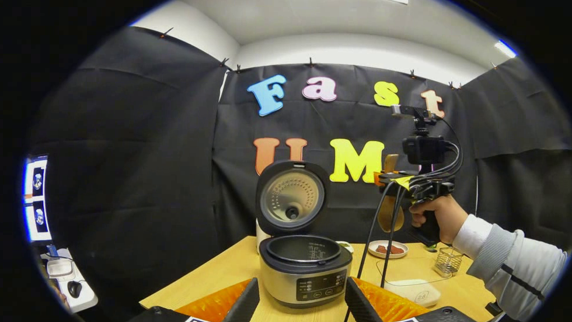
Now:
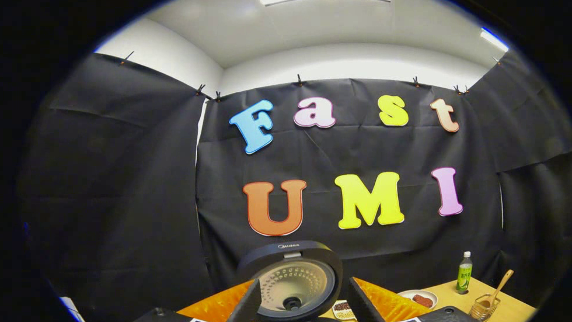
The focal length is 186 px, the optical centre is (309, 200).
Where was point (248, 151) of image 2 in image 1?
[261, 113]
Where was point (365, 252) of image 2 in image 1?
[350, 204]
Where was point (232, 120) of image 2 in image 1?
[249, 88]
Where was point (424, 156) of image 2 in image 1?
[408, 133]
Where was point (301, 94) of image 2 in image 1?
[310, 73]
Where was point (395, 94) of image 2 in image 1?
[390, 82]
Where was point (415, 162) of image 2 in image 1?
[400, 137]
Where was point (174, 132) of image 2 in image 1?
[199, 94]
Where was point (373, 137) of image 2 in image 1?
[366, 113]
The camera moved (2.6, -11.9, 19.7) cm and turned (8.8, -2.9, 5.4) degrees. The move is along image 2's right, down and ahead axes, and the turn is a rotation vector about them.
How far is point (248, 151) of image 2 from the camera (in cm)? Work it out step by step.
Match in image 1: (261, 113)
Lens distortion: too large to triangulate
Depth: about 85.3 cm
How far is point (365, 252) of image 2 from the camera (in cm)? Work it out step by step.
Match in image 1: (350, 204)
Lens distortion: too large to triangulate
Depth: about 80.0 cm
